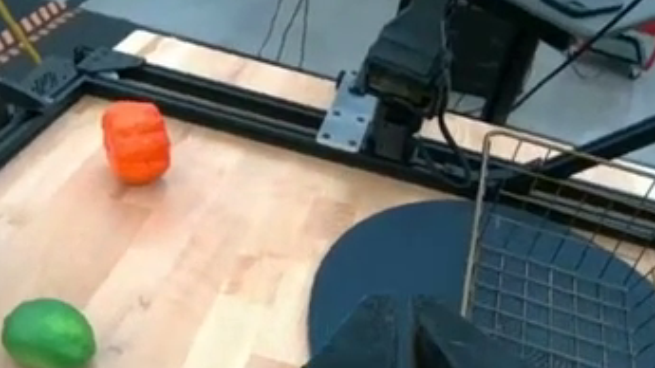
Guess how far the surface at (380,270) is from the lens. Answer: Depth: 57.7 cm.
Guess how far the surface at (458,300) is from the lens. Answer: Depth: 56.2 cm.
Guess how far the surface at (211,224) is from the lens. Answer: Depth: 59.4 cm.
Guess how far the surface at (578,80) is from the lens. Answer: Depth: 294.2 cm.
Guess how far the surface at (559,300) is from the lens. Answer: Depth: 58.4 cm.
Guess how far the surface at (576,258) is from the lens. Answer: Depth: 63.5 cm.
